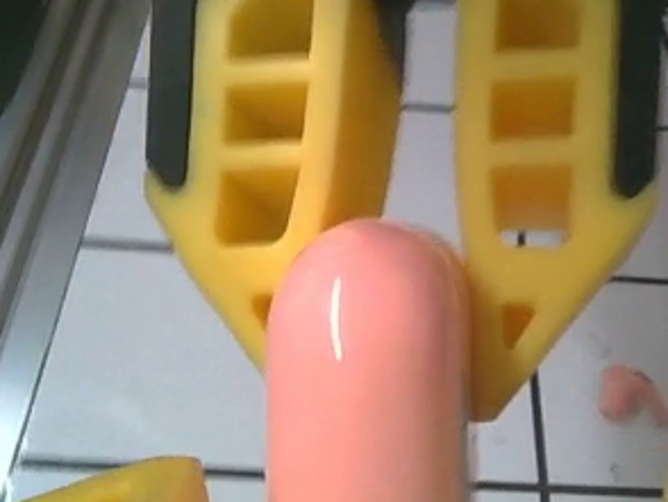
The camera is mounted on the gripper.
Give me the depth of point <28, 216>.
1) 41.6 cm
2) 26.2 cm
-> 1
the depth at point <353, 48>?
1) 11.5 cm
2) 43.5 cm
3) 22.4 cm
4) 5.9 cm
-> 1
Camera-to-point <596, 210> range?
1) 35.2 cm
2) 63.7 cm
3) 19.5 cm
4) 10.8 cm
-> 4
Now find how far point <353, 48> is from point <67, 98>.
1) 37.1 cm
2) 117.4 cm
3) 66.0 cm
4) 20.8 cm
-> 1
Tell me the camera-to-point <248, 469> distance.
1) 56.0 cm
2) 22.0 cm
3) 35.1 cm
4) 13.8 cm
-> 3
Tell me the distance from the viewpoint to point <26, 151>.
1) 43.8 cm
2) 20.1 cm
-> 1
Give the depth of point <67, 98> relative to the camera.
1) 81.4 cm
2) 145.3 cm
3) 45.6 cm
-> 3
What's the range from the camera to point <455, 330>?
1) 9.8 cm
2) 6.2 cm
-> 1
